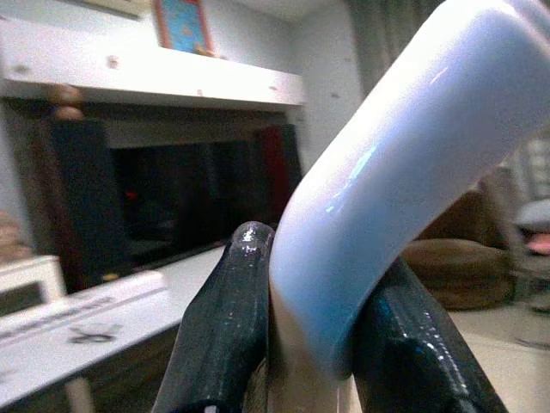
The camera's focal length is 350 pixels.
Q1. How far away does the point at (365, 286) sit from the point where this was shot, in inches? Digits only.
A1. 2.5

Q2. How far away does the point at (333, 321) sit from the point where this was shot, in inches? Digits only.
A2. 2.5

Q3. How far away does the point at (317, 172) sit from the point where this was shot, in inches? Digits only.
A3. 2.6

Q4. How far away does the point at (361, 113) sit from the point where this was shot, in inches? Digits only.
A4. 2.6

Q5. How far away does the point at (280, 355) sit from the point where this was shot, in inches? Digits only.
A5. 2.7

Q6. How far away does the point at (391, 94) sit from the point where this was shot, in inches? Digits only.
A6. 2.5

